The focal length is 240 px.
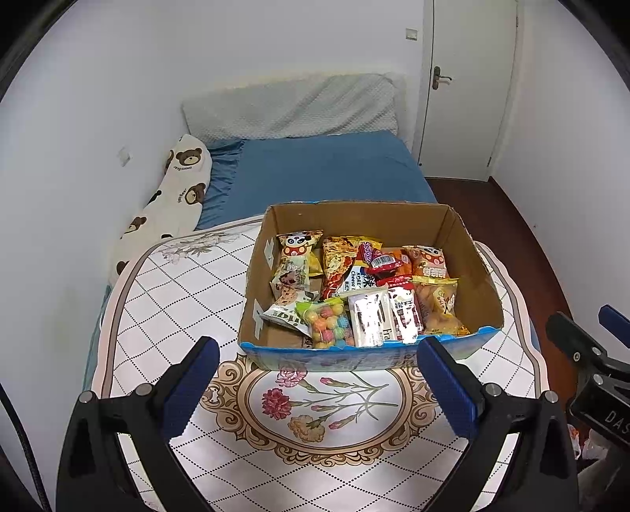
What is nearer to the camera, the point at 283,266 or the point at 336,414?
the point at 336,414

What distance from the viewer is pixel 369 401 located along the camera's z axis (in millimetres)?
295

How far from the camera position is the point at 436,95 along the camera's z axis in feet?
4.208

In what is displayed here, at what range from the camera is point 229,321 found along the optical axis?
14.23 inches

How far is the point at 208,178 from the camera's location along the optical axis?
123.8cm

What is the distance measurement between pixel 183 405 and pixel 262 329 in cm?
27.4

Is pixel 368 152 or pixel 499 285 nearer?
pixel 499 285

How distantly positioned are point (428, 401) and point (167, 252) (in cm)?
56.7

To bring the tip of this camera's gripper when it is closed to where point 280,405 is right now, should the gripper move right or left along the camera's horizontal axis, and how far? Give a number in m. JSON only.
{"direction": "left", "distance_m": 0.049}

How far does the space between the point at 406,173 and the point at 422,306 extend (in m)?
1.034

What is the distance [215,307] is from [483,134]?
2.302 meters

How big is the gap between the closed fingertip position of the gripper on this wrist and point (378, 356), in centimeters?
16.7

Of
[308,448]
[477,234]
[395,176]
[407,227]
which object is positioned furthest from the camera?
[477,234]

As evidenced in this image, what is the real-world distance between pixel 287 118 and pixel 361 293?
4.963 feet

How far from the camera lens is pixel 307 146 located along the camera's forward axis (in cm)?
139.2

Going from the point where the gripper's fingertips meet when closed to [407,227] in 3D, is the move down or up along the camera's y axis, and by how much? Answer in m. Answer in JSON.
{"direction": "up", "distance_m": 0.108}

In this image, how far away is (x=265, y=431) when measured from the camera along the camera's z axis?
0.283 meters

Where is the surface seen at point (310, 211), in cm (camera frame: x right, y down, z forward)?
(-1.0, -9.4, 40.7)

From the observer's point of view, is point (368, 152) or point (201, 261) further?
point (368, 152)

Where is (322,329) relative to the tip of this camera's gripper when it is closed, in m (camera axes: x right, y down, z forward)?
(0.009, 0.048, 0.183)

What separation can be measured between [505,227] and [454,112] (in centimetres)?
101.6

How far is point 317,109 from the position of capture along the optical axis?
1.372m

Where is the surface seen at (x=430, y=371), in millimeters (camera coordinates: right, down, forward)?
(50, 46, 91)

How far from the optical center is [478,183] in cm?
186.2

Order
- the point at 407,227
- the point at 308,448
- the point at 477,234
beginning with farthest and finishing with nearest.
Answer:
1. the point at 477,234
2. the point at 407,227
3. the point at 308,448

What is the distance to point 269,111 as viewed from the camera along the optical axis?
4.484ft

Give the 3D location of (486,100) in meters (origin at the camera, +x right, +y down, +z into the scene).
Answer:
(1.352, -1.322, 1.204)
